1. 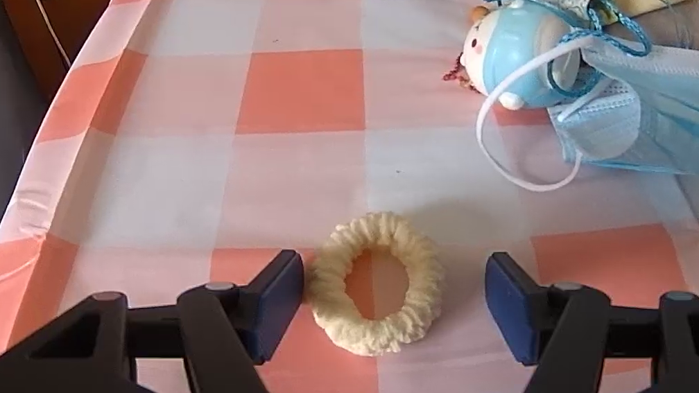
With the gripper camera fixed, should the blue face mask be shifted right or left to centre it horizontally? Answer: left
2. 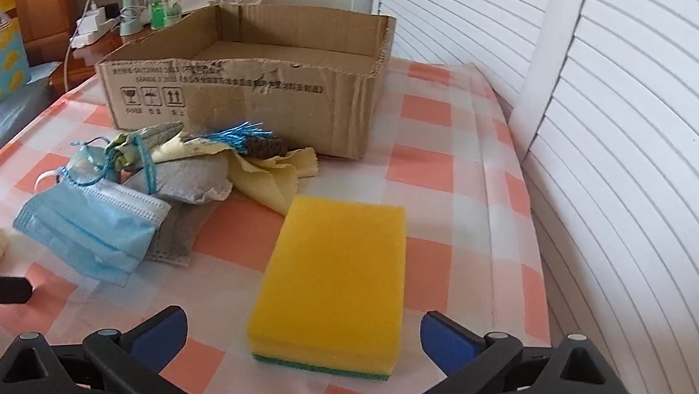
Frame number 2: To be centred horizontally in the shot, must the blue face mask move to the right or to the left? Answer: right
